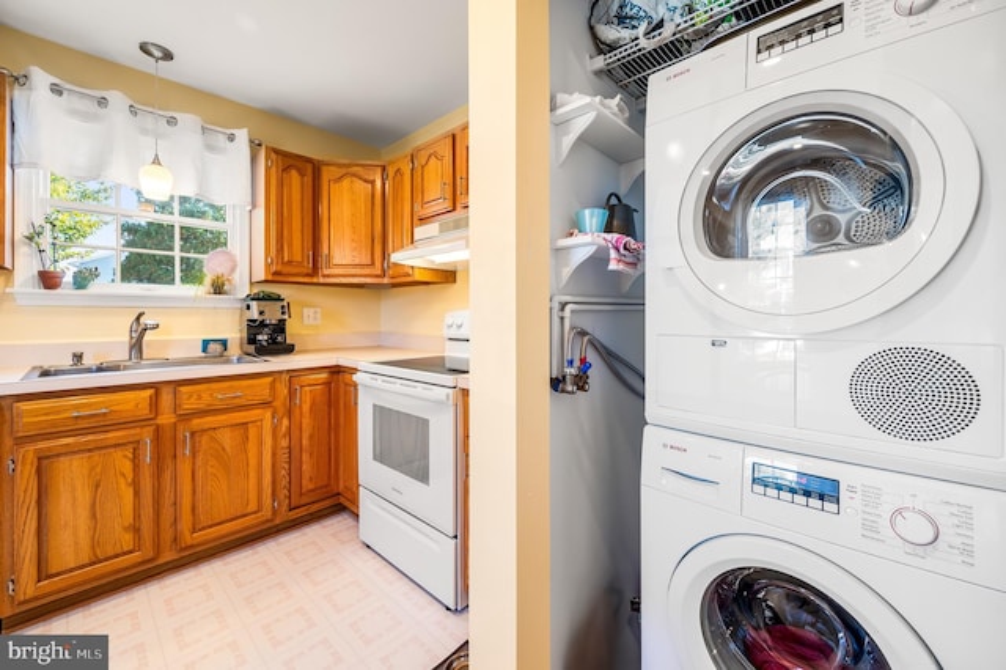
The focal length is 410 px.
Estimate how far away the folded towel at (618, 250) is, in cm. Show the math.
Opposite edges: (567, 237), (643, 254)
Actual size ≈ 20.0 cm
Size in pixels = √((643 - 567)² + (254 - 237)²) = 78 px
Depth = focal length · actual size / size in pixels = 410 · 20.0 / 78 = 105.1 cm
